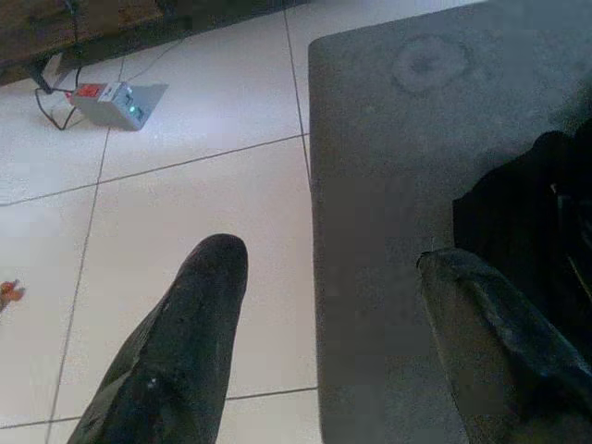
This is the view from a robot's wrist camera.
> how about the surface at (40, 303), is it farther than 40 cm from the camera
Yes
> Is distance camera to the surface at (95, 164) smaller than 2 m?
Yes
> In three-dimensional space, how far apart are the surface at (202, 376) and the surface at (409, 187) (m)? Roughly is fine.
Roughly 0.34 m in a straight line.
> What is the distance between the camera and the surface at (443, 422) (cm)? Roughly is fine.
Approximately 29 cm.
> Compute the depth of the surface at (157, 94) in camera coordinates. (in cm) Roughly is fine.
116 cm, roughly.
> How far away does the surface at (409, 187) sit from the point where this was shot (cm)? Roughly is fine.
Approximately 37 cm.
